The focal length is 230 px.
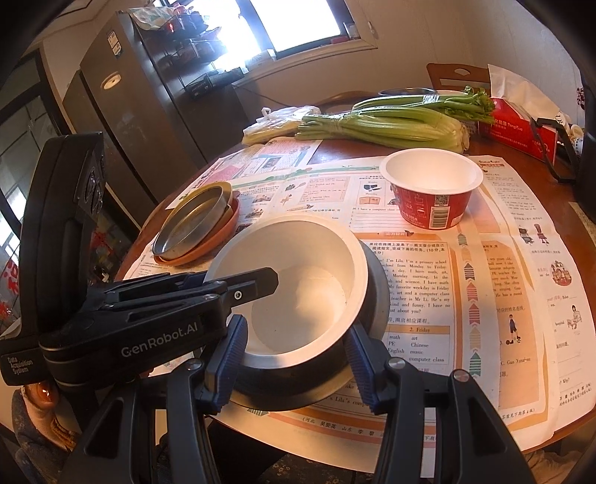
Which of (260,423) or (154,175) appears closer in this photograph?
(260,423)

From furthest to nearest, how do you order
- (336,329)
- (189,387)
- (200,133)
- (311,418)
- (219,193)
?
1. (200,133)
2. (219,193)
3. (311,418)
4. (336,329)
5. (189,387)

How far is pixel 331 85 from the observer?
41.29 inches

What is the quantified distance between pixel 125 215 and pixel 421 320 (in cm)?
193.0

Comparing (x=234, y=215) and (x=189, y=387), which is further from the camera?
(x=234, y=215)

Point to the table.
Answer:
(558,197)

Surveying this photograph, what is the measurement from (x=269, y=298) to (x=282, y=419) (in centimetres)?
9.3

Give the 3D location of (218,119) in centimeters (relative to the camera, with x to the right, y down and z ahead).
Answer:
(-42.5, -78.1, 104.0)

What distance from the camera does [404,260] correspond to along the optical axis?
7.32 inches

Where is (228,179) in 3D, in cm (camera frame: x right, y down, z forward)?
(-14.9, -18.0, 46.9)

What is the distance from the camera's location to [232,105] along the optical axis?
3.708ft

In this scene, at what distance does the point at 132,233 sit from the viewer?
154.1cm

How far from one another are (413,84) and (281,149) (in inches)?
43.38

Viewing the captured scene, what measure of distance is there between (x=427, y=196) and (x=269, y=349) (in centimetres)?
17.4

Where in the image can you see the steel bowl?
(372, 293)

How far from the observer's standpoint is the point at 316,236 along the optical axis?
0.524 ft

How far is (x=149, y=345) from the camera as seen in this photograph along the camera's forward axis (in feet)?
0.210

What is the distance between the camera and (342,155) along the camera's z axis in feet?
1.218

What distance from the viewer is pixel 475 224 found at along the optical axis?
17.9cm
